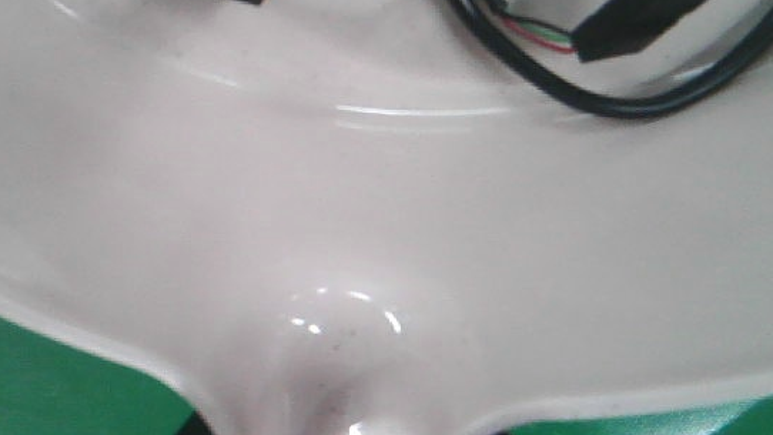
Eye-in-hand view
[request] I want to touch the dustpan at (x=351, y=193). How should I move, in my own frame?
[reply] 5mm to the right, 32mm up, 28mm forward
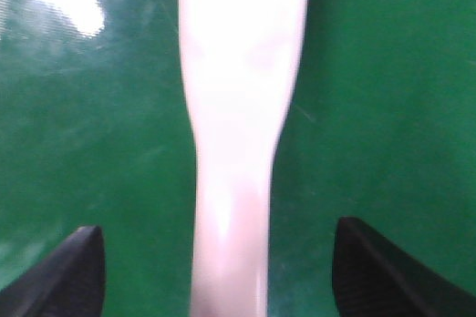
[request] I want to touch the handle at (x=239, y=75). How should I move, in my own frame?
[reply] 7mm to the right, 40mm up, 40mm forward
